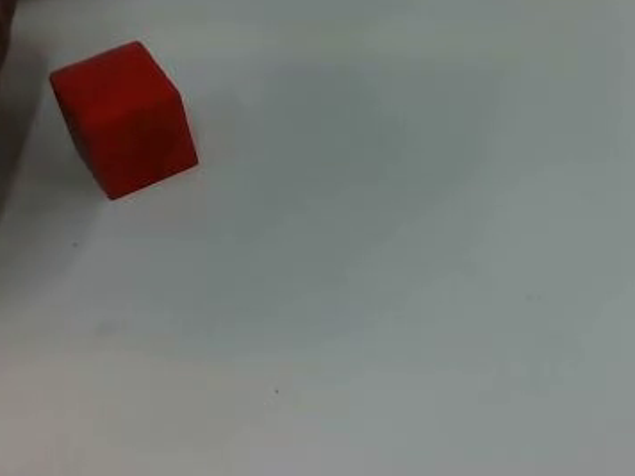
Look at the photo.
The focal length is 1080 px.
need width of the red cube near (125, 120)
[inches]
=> That'd be about 2.3 in.
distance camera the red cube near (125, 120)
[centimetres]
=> Depth: 51.5 cm.
